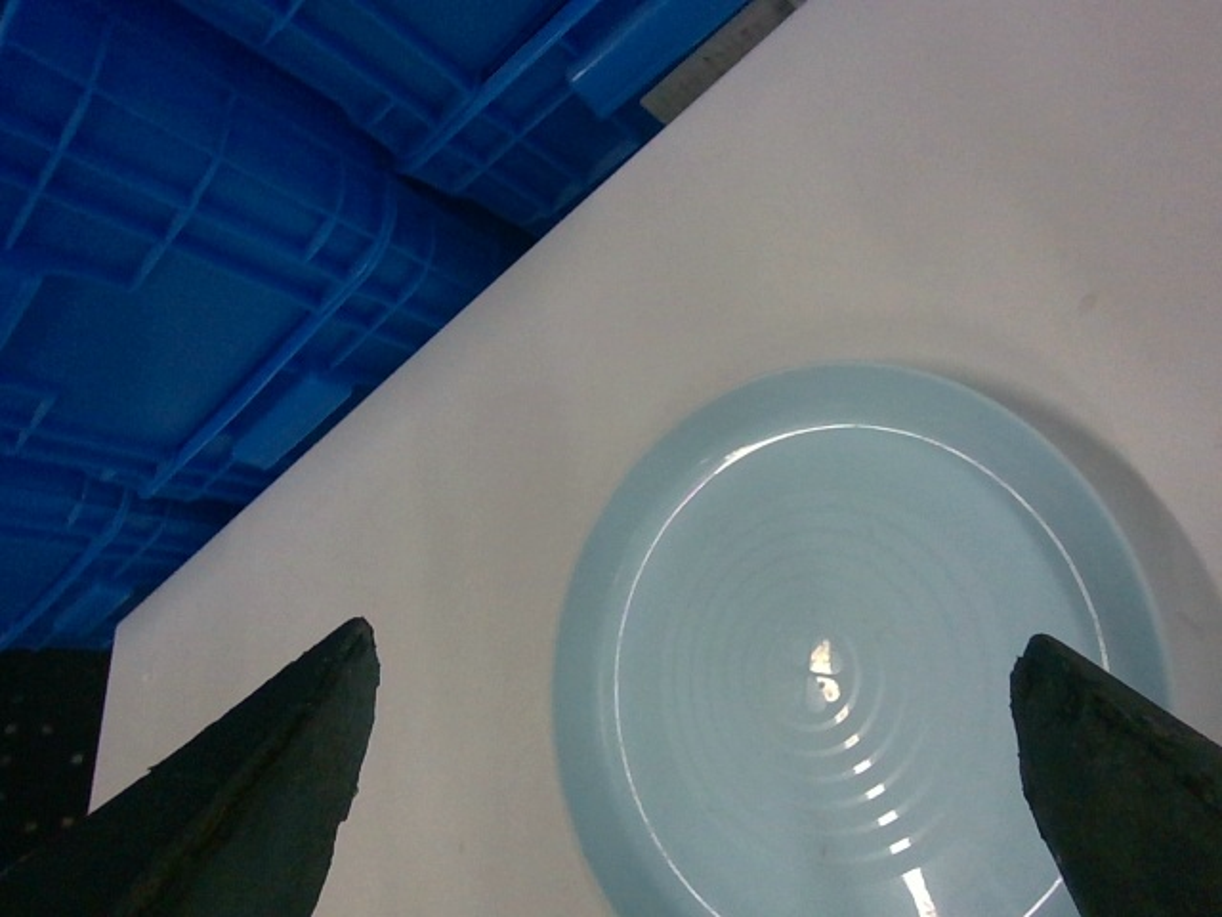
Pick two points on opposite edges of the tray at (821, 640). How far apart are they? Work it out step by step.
Real size ≈ 19.7 cm
Endpoints: (558, 640), (1158, 640)
Size in pixels = 1158 - 558 = 600 px
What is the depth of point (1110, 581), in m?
0.19
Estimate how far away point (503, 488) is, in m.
0.36
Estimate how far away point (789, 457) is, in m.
0.26
